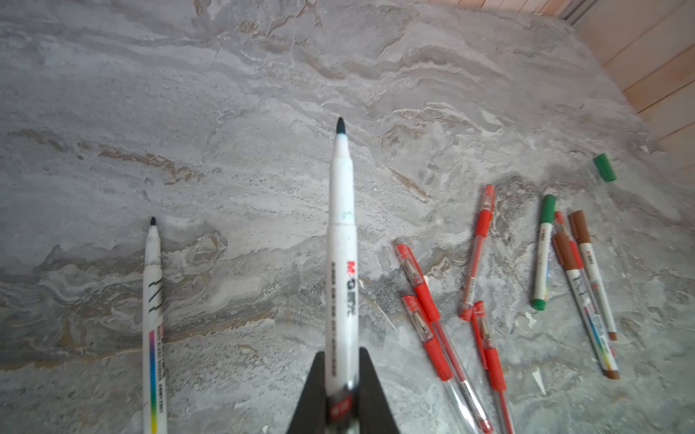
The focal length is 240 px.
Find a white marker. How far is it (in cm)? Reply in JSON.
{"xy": [341, 261], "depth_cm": 7.5}
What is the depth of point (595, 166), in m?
0.363
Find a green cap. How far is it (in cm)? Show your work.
Pixel: (602, 161)
Opposite edges: (598, 155), (611, 180)
Size in the image = sqrt((611 - 598)^2 + (180 - 155)^2) = 28 px
Actual size: about 3.9 cm
Depth = focal length * actual size / size in the image = 240 * 3.9 / 28 = 33.4 cm
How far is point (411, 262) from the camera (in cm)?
21.1
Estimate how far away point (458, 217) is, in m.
0.255
